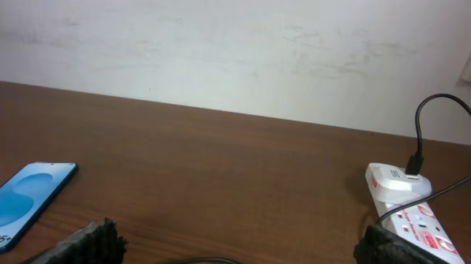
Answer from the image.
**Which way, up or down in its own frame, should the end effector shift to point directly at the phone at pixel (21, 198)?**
down

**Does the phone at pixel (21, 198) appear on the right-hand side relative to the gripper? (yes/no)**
no

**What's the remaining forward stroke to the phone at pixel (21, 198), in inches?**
approximately 7.5 in

